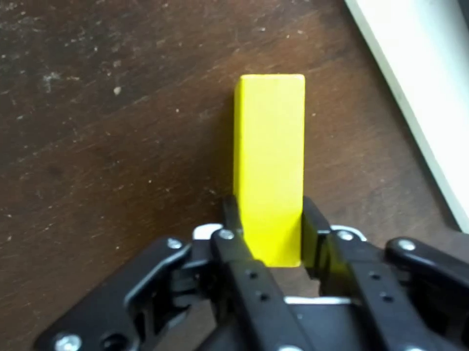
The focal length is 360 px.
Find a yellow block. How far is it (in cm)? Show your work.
Location: (271, 151)
Edges: (233, 170), (304, 171)
Size in the image = sqrt((304 - 233)**2 + (171 - 170)**2) = 71 px
Real size ~ 3.0 cm
Distance from the camera = focal length * real size / size in the image = 360 * 3.0 / 71 = 15.2 cm
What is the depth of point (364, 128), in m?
0.187
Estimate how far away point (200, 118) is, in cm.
17.5
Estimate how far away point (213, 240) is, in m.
0.124
